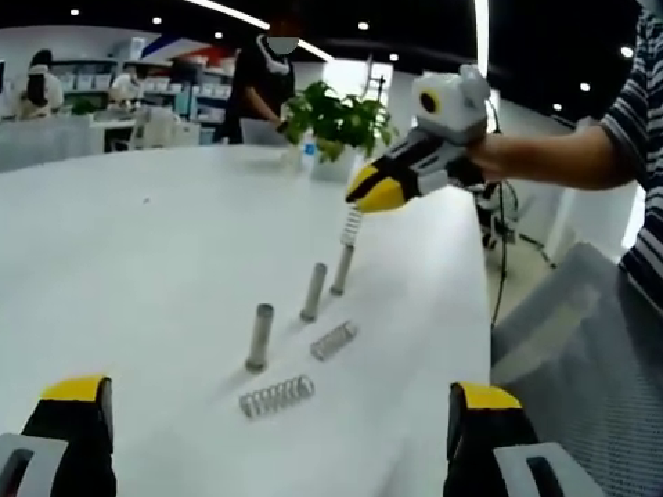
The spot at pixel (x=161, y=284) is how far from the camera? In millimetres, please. 267 mm
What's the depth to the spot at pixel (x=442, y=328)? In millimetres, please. 319 mm
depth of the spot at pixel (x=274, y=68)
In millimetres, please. 1453 mm
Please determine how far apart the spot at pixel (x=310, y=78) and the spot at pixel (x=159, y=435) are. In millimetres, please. 5714 mm
